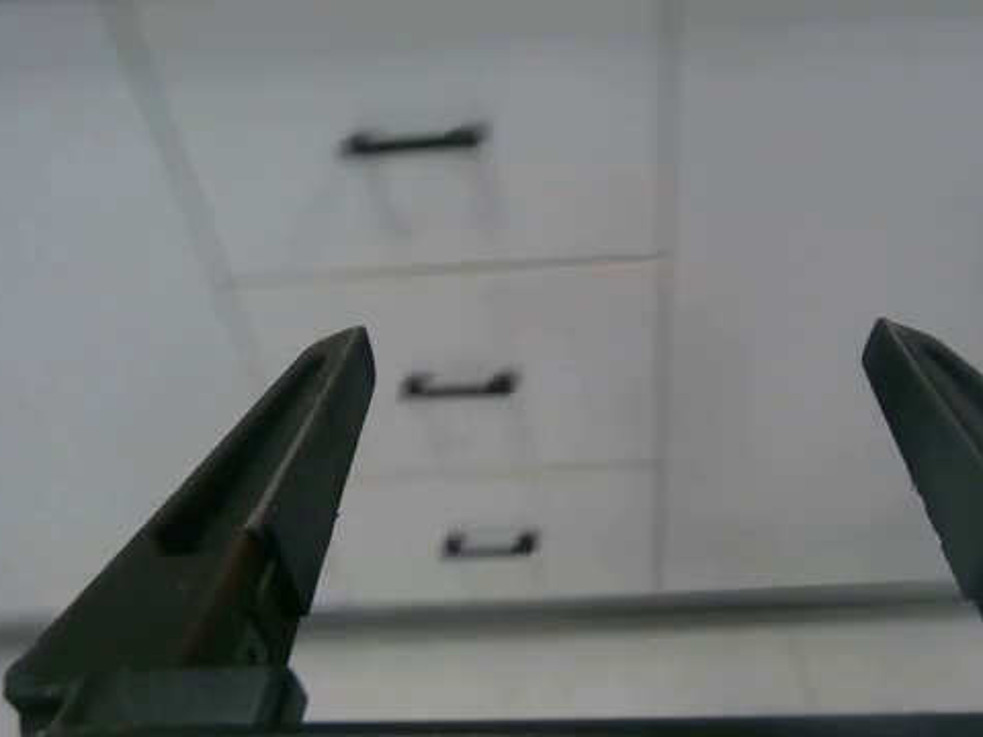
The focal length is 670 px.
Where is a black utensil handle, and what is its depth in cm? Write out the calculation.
Pixel: (482, 545)
Opposite edges: (443, 546), (537, 543)
Apparent size = √((537 - 443)² + (546 - 543)²) = 94 px
Physical size ≈ 10.5 cm
Distance from the camera = focal length · physical size / apparent size = 670 · 10.5 / 94 = 74.8 cm
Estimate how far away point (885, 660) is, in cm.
83.1
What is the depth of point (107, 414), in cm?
64.1
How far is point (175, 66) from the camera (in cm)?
46.4
